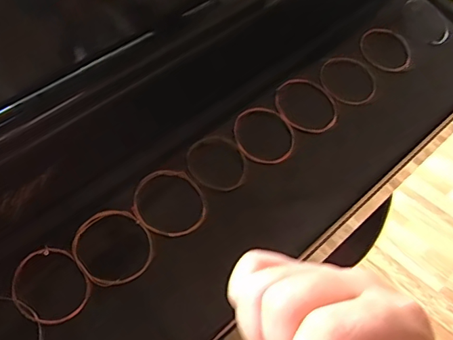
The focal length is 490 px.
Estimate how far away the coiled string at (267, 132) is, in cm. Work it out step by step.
Edges: (233, 135), (294, 135)
True span ≈ 6.7 cm
Span in the image = 294 - 233 = 61 px
Depth = focal length × true span / span in the image = 490 × 6.7 / 61 = 53.8 cm
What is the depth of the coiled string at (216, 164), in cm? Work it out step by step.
Edges: (186, 163), (246, 163)
True span ≈ 6.3 cm
Span in the image = 246 - 186 = 60 px
Depth = focal length × true span / span in the image = 490 × 6.3 / 60 = 51.5 cm
